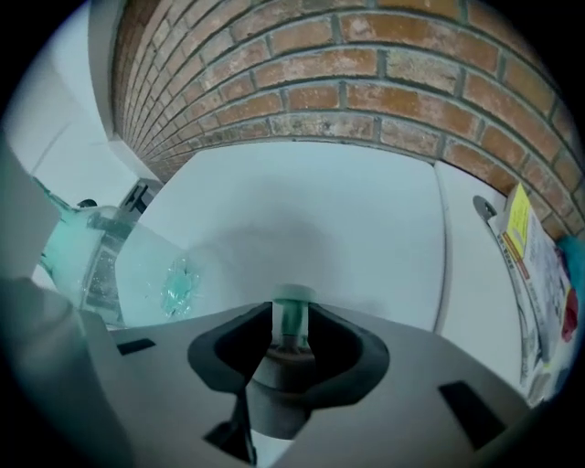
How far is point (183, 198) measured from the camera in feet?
1.017

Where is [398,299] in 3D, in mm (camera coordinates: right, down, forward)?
(108, 61, 109)

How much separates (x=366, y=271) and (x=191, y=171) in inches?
21.96

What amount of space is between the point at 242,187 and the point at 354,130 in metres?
0.243

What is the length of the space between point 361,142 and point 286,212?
0.212 m

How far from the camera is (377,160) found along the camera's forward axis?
20.2cm

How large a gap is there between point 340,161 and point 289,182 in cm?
10.2

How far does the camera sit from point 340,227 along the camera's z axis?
16.2 centimetres

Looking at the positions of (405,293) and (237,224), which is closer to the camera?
(405,293)

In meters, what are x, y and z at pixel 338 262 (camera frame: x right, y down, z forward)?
(0.054, 0.027, 0.143)

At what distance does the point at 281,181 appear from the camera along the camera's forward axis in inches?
9.10

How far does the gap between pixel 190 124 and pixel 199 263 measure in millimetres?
549

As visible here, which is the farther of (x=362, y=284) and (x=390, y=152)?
(x=390, y=152)

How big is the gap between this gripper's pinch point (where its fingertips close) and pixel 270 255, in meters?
0.070

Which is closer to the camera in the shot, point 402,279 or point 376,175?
point 402,279

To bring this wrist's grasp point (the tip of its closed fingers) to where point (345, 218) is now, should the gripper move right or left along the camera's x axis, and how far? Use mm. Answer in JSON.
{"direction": "right", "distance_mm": 78}

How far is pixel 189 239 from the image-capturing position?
0.224m

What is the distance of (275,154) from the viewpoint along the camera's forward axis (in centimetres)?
28.5

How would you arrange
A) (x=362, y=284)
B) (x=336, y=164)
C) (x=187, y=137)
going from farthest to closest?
(x=187, y=137), (x=336, y=164), (x=362, y=284)

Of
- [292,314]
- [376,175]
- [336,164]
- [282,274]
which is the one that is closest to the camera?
[292,314]

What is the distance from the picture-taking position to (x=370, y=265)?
0.133 m

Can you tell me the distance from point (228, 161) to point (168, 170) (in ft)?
3.777

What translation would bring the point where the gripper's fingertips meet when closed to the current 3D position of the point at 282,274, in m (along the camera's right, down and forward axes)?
(0.000, -0.011, 0.046)

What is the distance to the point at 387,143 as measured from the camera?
19.6cm

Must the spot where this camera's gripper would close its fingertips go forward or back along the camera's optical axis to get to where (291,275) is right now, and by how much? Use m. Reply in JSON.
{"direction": "forward", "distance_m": 0.044}

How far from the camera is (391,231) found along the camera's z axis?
14.2 cm

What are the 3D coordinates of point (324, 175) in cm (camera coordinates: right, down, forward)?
(6.0, -10.4, 21.3)
